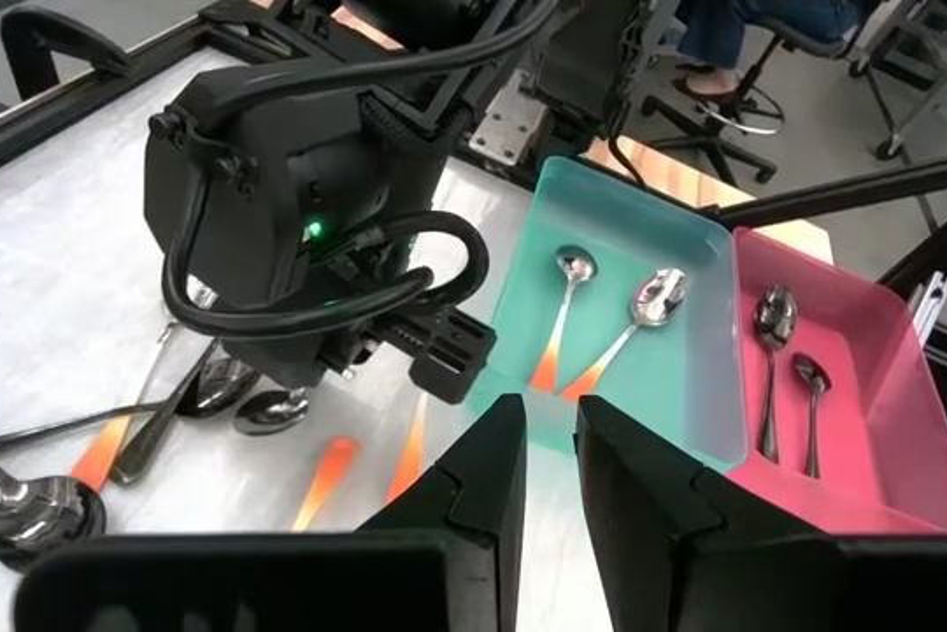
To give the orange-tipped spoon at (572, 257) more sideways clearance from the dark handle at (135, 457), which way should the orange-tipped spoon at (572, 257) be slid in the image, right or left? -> right
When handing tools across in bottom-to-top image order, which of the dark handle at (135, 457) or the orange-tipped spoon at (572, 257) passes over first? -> the dark handle
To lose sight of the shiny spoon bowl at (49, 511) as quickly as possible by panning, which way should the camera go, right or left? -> right
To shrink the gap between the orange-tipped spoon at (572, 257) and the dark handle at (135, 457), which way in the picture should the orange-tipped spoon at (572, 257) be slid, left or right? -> left
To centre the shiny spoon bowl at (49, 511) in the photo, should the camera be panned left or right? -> left
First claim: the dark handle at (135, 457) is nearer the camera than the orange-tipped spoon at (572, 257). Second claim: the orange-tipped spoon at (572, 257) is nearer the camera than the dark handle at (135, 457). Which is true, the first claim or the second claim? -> the first claim
